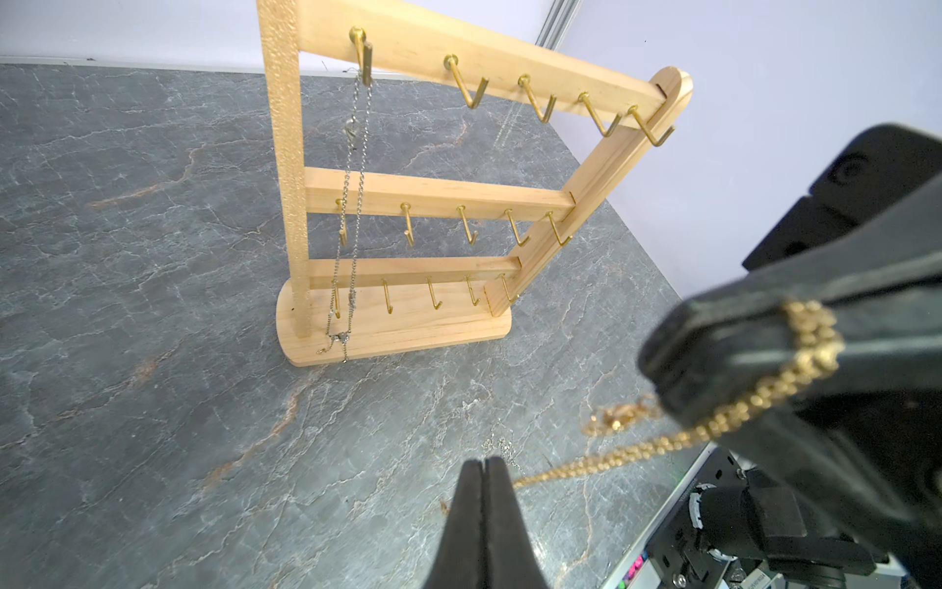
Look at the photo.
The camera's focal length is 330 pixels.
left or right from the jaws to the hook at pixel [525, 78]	right
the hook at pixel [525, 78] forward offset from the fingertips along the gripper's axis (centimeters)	13.2
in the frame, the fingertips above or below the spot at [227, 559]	above
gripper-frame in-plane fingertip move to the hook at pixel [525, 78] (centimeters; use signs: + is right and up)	[2.5, 10.2]
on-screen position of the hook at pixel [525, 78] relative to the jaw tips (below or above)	above
